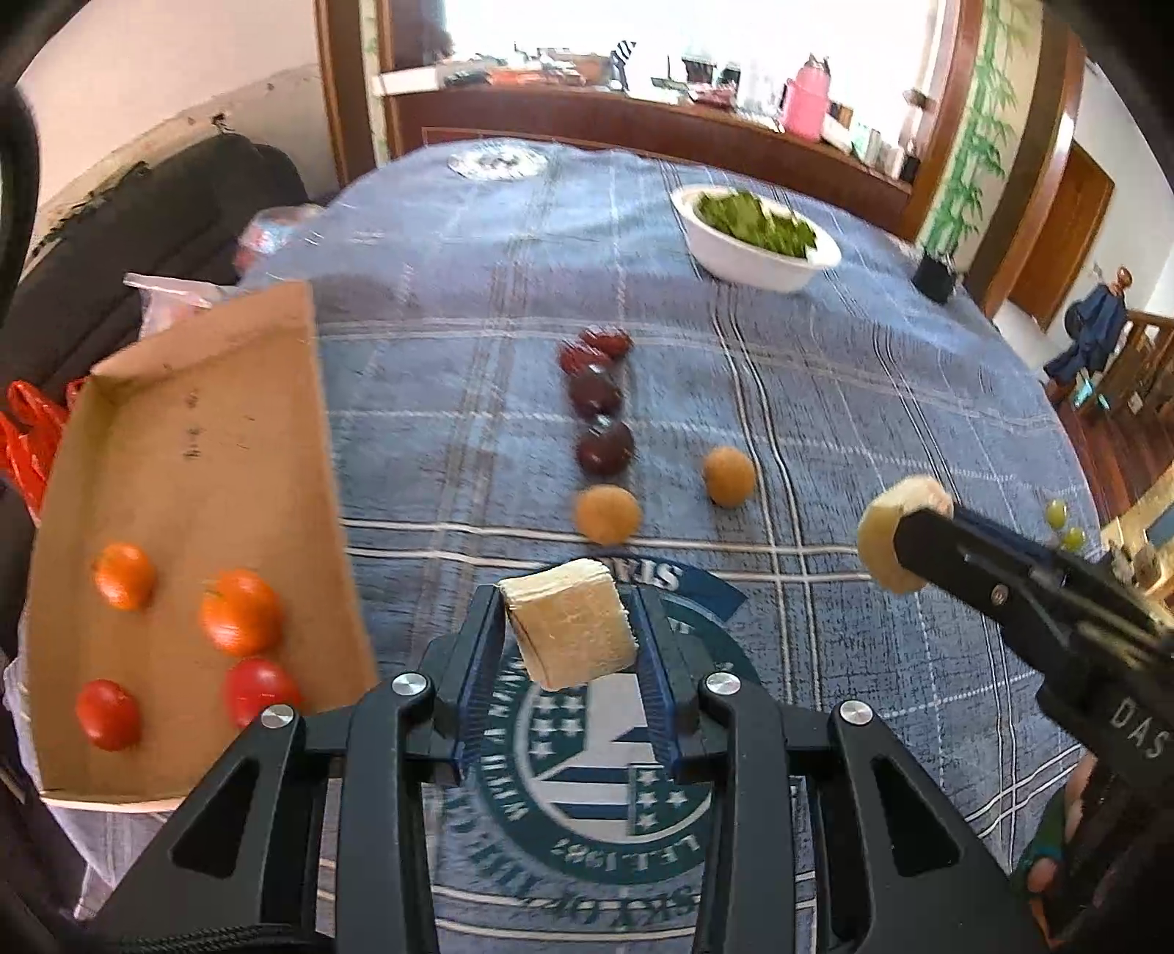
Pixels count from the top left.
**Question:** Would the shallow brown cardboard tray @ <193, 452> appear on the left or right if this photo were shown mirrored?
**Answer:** right

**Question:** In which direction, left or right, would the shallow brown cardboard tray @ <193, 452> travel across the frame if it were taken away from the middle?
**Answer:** left

